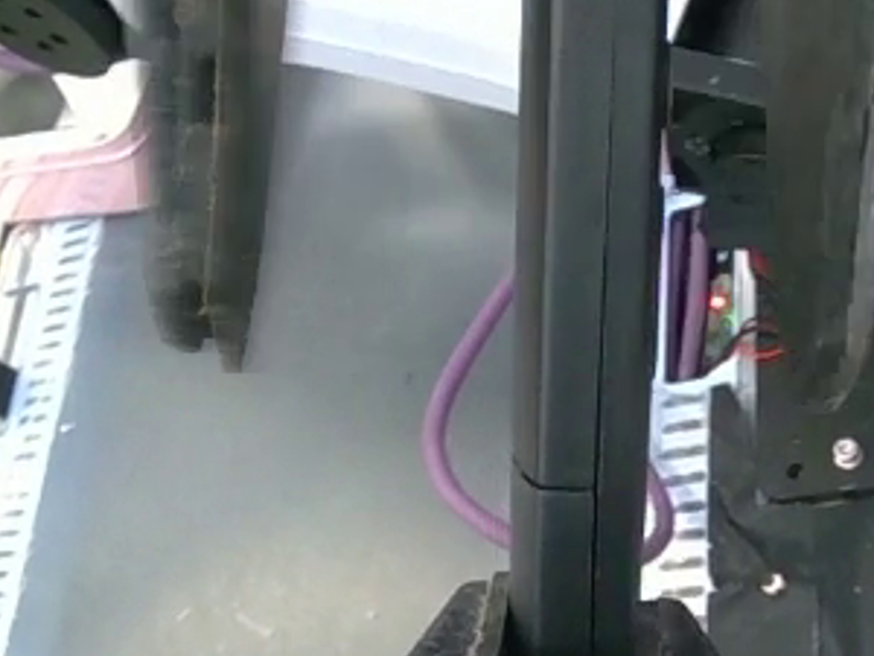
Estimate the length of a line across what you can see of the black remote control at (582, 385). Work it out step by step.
Actual span ≈ 1.2 cm
Edges: (513, 383), (647, 387)
Span in pixels = √((647 − 513)² + (387 − 383)²) = 134 px
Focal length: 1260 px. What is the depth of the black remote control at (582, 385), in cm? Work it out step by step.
Depth = focal length × actual span ÷ span in pixels = 1260 × 1.2 ÷ 134 = 11.3 cm
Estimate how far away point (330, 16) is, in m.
0.387
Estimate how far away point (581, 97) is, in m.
0.104
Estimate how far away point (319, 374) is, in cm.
58.2
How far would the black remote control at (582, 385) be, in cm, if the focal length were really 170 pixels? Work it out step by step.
Depth = focal length × actual span ÷ span in pixels = 170 × 1.2 ÷ 134 = 1.5 cm
